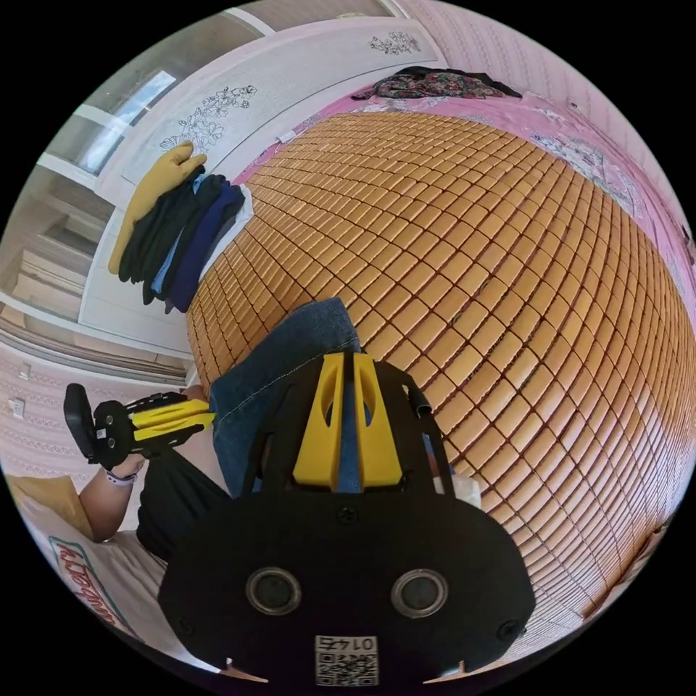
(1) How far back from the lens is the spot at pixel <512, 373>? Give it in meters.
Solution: 0.149 meters
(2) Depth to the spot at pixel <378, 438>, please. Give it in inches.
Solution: 2.8 inches
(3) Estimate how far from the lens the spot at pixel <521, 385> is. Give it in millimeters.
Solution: 144 millimeters
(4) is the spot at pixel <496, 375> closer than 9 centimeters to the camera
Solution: nope
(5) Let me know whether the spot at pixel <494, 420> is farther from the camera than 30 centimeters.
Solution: nope
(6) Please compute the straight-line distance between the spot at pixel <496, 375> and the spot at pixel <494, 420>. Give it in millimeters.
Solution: 39 millimeters
